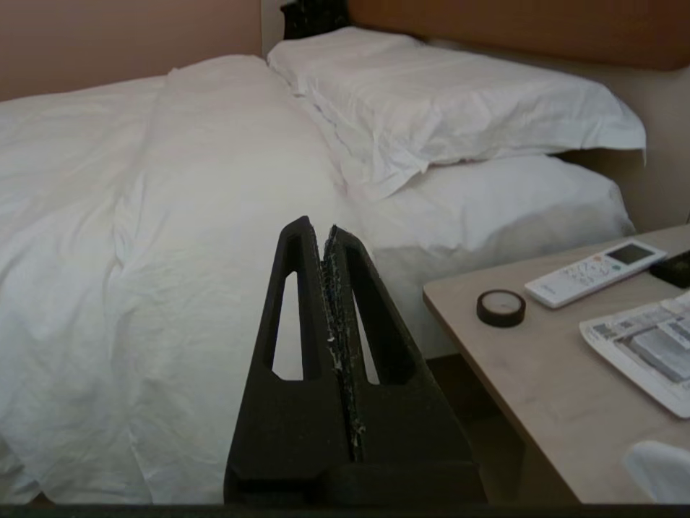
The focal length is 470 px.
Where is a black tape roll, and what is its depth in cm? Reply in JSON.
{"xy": [500, 307], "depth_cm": 57.8}
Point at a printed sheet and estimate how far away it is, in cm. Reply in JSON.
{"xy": [663, 348], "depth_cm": 47.3}
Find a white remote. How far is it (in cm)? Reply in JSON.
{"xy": [594, 272], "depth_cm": 60.0}
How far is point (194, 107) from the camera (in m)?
1.21
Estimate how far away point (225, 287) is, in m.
0.60
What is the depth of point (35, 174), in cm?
102.1
